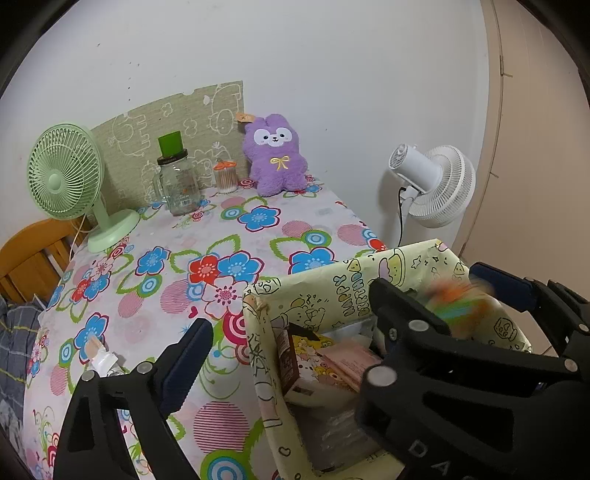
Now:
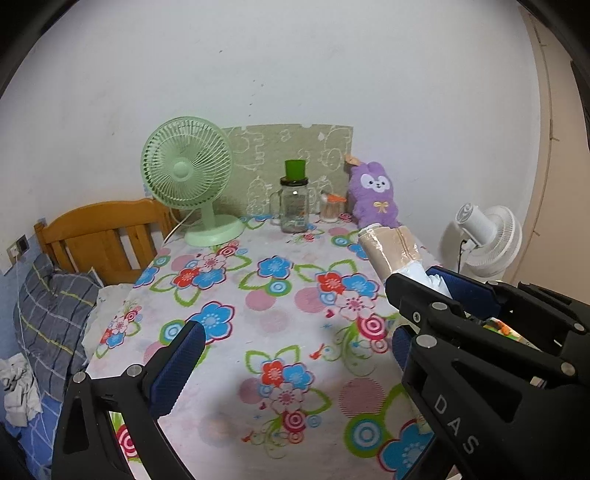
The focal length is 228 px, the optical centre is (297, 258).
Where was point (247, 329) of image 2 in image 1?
[114, 342]
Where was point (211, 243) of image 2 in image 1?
[107, 246]
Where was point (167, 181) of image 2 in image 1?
[47, 196]
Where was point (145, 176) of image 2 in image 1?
[34, 196]
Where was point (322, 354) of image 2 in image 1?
hidden
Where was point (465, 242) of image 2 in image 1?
[404, 190]
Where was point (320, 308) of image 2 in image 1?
[184, 305]
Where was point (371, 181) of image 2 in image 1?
[266, 136]
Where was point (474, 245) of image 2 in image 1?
[416, 192]
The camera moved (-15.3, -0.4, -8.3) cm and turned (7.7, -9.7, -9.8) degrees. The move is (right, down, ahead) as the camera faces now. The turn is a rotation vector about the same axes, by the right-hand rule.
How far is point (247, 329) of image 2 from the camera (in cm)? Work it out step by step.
Same point in image 1: (114, 342)
Lens distortion: too large to triangulate
Depth by eye ~ 33.0 cm
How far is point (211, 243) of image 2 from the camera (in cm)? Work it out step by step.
Same point in image 1: (107, 246)
Lens distortion: too large to triangulate
Depth by eye ~ 54.8 cm
